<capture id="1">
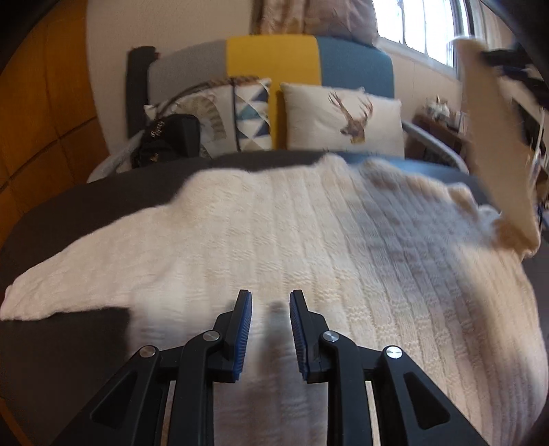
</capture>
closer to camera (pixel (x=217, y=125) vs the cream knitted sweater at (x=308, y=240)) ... cream knitted sweater at (x=308, y=240)
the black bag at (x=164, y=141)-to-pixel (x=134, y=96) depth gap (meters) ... 0.094
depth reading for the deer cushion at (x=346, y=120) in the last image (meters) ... 0.644
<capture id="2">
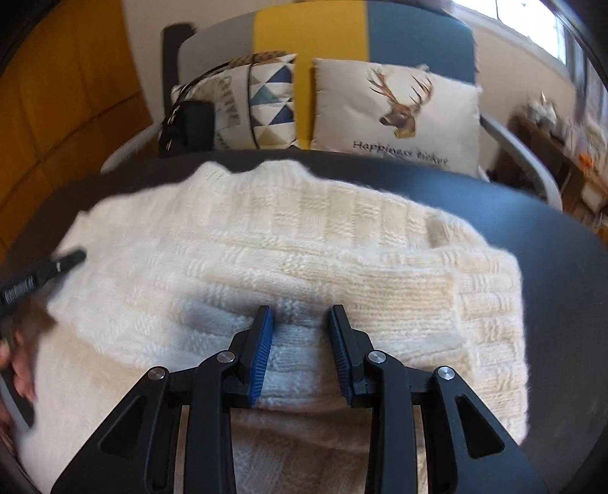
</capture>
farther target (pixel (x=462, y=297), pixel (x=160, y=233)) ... pixel (x=160, y=233)
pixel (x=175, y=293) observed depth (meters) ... 0.125
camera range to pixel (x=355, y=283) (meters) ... 0.121
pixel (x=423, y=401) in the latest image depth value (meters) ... 0.062
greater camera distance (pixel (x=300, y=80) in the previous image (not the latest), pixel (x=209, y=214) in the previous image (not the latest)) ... pixel (x=300, y=80) in the previous image (not the latest)
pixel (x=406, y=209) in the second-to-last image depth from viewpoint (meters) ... 0.221
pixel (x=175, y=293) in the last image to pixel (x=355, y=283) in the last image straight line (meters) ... 0.105
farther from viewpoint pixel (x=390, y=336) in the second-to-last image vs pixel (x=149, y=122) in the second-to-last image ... pixel (x=149, y=122) in the second-to-last image
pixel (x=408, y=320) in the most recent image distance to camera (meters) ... 0.107
